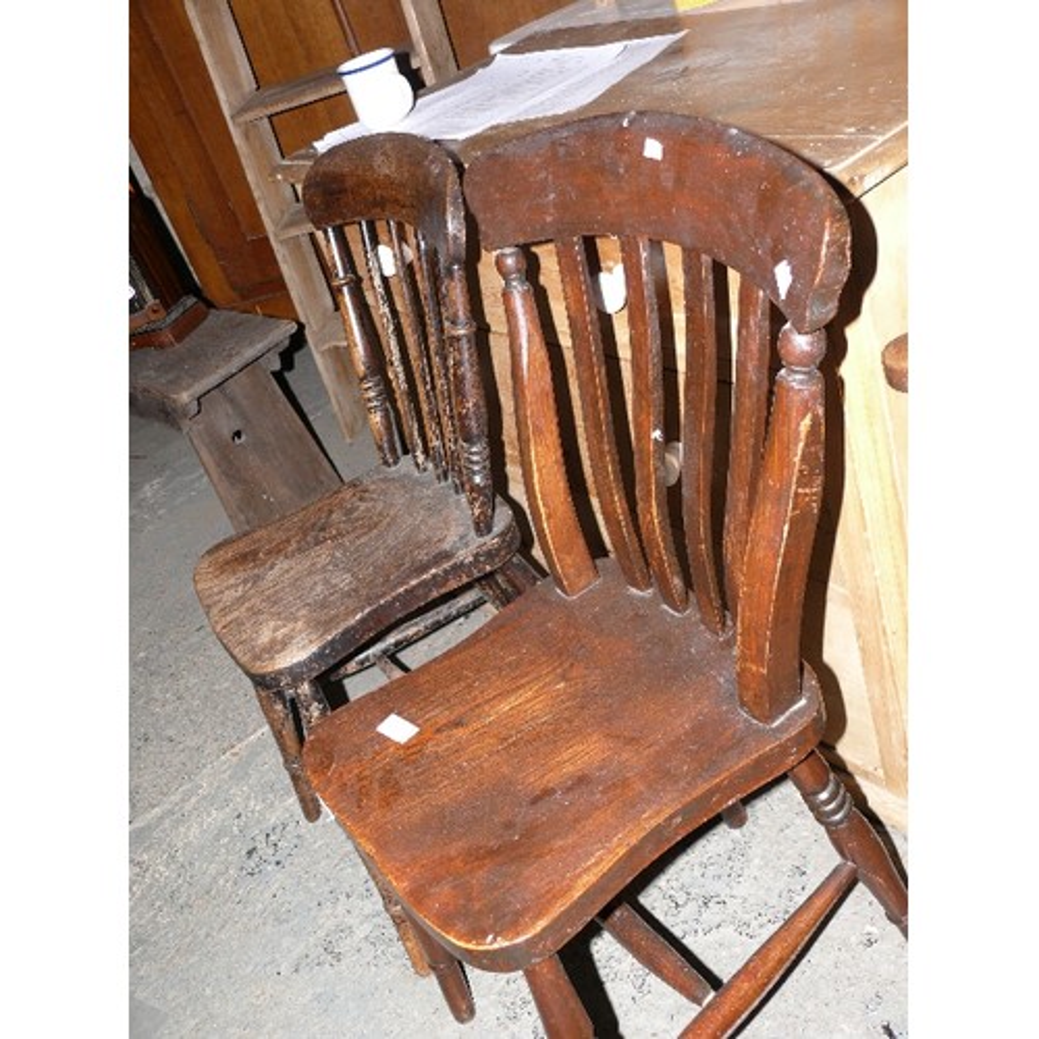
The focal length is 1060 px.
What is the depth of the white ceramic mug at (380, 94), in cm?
171.8
